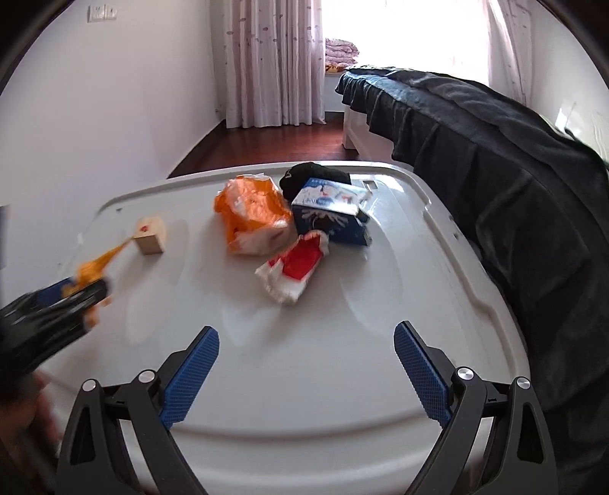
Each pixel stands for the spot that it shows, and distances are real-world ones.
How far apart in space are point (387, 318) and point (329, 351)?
0.200ft

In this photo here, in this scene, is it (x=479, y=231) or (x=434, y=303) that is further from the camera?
(x=479, y=231)

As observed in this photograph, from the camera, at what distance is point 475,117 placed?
0.252 m

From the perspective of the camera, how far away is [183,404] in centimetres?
6.5

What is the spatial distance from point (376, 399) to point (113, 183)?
3.106 ft

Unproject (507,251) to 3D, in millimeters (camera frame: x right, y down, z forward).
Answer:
(251, -15, 212)

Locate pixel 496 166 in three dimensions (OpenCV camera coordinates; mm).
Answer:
(250, -128, 212)

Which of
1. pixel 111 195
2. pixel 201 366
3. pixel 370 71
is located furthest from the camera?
pixel 370 71

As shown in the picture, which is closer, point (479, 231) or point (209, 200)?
point (479, 231)

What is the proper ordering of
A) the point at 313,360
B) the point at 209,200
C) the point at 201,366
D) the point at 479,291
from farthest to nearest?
1. the point at 209,200
2. the point at 479,291
3. the point at 313,360
4. the point at 201,366

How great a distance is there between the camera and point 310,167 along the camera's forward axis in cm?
27.7

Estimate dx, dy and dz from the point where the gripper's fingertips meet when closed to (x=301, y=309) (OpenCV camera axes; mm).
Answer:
(-6, 4, 76)

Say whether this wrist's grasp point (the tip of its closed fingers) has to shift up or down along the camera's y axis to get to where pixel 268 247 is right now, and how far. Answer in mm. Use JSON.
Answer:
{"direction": "up", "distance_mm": 54}

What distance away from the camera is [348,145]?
4.196 ft

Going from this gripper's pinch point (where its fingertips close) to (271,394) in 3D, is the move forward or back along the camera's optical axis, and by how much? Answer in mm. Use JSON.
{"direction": "forward", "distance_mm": 26}

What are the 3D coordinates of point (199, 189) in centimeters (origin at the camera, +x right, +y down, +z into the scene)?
(-17.9, -12.6, 34.8)

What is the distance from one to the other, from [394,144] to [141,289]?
624mm

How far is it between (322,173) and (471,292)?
0.222 m

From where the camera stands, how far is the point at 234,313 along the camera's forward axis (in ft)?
0.666

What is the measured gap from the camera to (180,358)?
0.077 meters

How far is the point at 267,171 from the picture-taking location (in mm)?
368

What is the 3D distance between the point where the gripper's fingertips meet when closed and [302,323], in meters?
0.069

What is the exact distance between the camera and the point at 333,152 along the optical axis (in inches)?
51.58

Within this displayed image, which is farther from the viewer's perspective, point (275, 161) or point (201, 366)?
point (275, 161)

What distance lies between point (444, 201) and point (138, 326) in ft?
1.532

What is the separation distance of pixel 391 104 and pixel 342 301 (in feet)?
1.902

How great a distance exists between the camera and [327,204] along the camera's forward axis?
0.230 metres
